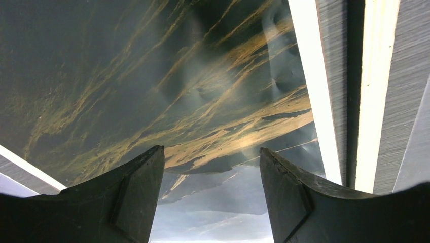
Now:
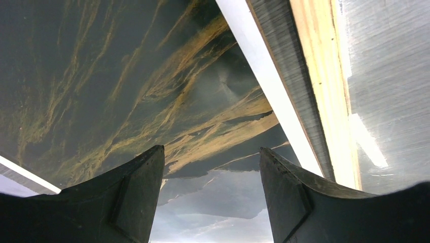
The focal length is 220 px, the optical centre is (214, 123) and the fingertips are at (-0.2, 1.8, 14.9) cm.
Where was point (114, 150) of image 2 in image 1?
[140, 143]
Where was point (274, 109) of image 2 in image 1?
[312, 107]
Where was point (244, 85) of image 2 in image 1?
[291, 83]
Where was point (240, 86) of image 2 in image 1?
[287, 84]
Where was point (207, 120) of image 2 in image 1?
[247, 116]
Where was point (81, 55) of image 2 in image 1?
[136, 44]
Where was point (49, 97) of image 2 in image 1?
[85, 85]
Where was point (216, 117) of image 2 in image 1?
[257, 113]
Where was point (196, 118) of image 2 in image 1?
[236, 113]
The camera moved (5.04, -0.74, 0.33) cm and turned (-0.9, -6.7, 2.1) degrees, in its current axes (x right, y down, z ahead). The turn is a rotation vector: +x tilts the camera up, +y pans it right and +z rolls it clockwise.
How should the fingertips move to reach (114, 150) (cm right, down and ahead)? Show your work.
In image 1: (140, 143)
Lens distortion: small
Corrected for the turn = (140, 143) rotated by (0.9, 6.7, -2.1) degrees = (168, 141)
Shift in x = 168 − 114 = 54 px
Pixels from centre = 168 − 214 = -46 px
Depth = (focal length × move right − pixels from centre × move ahead) ÷ shift = (220 × 5.04 − (-46) × 0.33) ÷ 54 = (1108.8 − (-15.18)) ÷ 54 = 1123.98 ÷ 54 = 20.8 cm
Right of the camera = (x − centre x) × depth ÷ focal length = (114 − 214) × 20.8 ÷ 220 = -9.5 cm
Down from the camera = (y − centre y) × depth ÷ focal length = (150 − 123) × 20.8 ÷ 220 = 2.6 cm
Offset = (right, down, depth) − fingertips = (-9.5, 2.6, 20.8) − (-0.2, 1.8, 14.9) = (-9.3, 0.8, 5.9) cm
If I closed now, would that point be between the fingertips? no
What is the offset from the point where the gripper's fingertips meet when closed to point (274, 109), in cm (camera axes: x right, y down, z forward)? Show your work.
In image 1: (312, 107)
Lens distortion: small
Corrected for the turn = (312, 107) rotated by (0.9, 6.7, -2.1) degrees = (344, 98)
Shift in x = 344 − 274 = 70 px
Pixels from centre = 344 − 214 = 130 px
Depth = (focal length × move right − pixels from centre × move ahead) ÷ shift = (220 × 5.04 − 130 × 0.33) ÷ 70 = (1108.8 − 42.9) ÷ 70 = 1065.9 ÷ 70 = 15.2 cm
Right of the camera = (x − centre x) × depth ÷ focal length = (274 − 214) × 15.2 ÷ 220 = 4.1 cm
Down from the camera = (y − centre y) × depth ÷ focal length = (109 − 123) × 15.2 ÷ 220 = -1.0 cm
Offset = (right, down, depth) − fingertips = (4.1, -1.0, 15.2) − (-0.2, 1.8, 14.9) = (4.3, -2.8, 0.3) cm
If I closed now, would that point be between the fingertips? no
